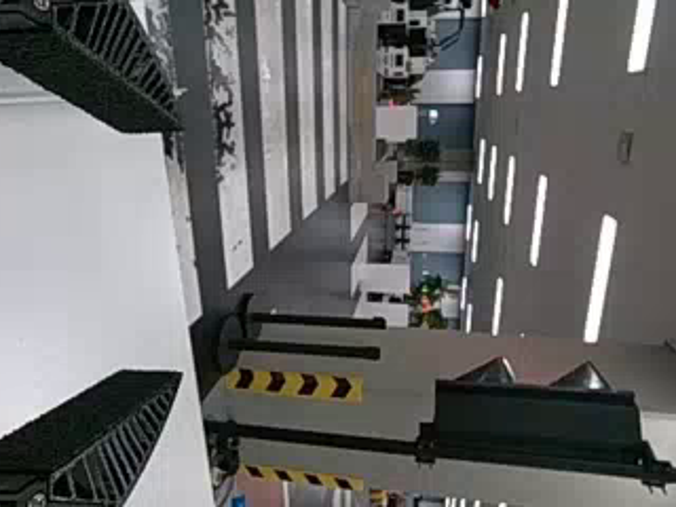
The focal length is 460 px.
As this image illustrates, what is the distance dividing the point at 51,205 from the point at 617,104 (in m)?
4.541

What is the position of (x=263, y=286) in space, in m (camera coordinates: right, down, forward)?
(-0.531, 0.233, 3.274)

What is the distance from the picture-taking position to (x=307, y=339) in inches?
127.40

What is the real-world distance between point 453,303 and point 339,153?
379.56 inches

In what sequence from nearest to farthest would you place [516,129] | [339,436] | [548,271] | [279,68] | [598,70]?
[339,436] < [279,68] < [598,70] < [548,271] < [516,129]

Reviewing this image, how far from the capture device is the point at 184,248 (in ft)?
7.137

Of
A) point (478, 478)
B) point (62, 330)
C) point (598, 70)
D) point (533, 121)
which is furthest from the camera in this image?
point (533, 121)

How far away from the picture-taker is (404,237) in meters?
14.911

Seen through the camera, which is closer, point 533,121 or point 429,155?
point 533,121

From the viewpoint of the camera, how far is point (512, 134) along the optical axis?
8.414 metres

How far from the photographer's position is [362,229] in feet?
26.879

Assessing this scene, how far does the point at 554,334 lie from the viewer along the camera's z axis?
5378 millimetres

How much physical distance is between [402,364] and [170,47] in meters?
2.091

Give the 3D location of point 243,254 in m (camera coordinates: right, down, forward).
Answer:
(-0.589, 0.007, 2.896)

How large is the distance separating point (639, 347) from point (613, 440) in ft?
5.273

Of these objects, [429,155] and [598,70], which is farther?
[429,155]

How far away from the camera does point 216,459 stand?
249.9 cm

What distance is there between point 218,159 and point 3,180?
85.52 inches

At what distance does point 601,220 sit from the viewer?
13.574 feet

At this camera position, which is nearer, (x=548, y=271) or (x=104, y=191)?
(x=104, y=191)

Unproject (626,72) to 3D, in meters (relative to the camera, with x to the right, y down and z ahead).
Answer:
(2.396, -1.503, 3.720)

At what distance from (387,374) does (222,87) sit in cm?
186.9

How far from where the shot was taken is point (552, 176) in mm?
5736
